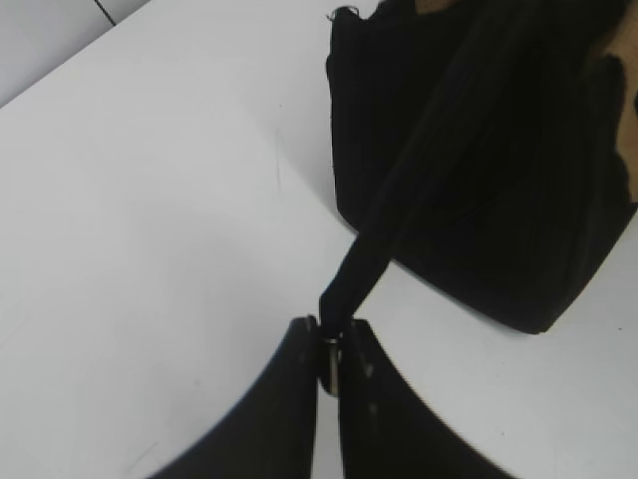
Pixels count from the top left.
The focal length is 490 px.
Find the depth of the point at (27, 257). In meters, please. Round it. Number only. 0.39
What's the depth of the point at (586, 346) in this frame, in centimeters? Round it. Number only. 29
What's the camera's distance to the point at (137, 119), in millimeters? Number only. 417
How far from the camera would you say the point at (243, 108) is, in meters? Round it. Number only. 0.40
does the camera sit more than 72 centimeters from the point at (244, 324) no
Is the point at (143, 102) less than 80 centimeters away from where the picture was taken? yes
